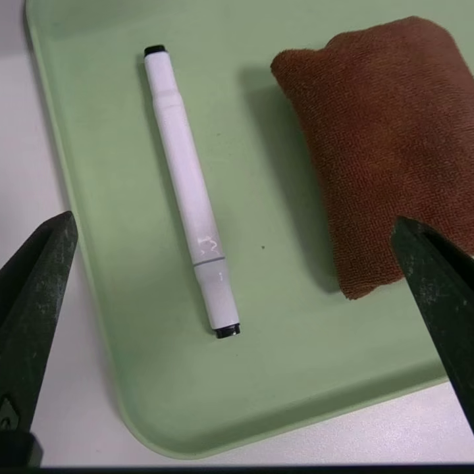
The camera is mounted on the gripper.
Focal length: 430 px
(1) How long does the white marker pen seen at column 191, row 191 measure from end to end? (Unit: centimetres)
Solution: 15.0 cm
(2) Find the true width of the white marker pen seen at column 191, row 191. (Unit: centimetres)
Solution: 1.6 cm
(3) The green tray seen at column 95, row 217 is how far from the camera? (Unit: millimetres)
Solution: 215 mm
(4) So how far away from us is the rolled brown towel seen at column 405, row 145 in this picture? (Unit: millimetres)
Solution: 179 mm
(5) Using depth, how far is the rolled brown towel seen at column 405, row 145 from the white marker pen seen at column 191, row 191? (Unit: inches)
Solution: 3.8 in
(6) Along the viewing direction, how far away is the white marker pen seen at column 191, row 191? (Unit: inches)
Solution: 8.1 in
